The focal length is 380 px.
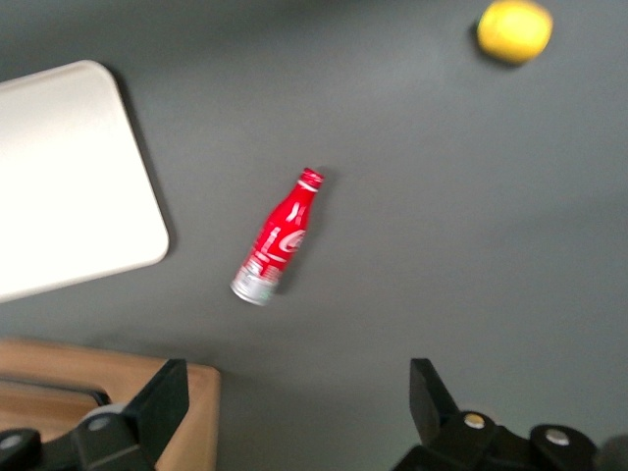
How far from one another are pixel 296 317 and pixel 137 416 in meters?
0.429

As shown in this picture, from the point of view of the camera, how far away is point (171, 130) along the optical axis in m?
0.480

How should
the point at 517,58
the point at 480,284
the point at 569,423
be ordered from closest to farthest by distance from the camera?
1. the point at 517,58
2. the point at 480,284
3. the point at 569,423

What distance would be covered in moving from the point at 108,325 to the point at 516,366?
23.16 inches

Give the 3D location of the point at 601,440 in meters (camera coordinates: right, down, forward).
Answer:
(0.422, 0.305, 0.561)

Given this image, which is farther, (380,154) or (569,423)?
(569,423)

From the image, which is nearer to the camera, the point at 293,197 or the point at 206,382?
the point at 293,197

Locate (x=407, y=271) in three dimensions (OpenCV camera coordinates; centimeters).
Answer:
(12.0, 4.8, 51.1)

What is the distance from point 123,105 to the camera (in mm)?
471

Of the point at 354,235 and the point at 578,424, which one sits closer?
the point at 354,235

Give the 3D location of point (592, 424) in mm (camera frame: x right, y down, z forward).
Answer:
(405, 279, 555)

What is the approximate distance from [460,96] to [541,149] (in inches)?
4.84

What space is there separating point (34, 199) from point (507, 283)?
64.5 centimetres

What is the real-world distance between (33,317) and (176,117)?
0.358 m

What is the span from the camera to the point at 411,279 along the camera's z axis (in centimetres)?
51.3

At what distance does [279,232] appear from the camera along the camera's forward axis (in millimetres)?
458

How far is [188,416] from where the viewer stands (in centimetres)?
44.7

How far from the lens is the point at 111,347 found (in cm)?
54.7

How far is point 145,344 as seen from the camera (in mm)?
545

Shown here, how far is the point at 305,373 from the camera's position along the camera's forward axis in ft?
1.799

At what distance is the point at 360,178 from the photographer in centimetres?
48.6

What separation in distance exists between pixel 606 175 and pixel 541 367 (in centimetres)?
27.7

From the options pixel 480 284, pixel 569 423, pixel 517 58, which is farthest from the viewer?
pixel 569 423
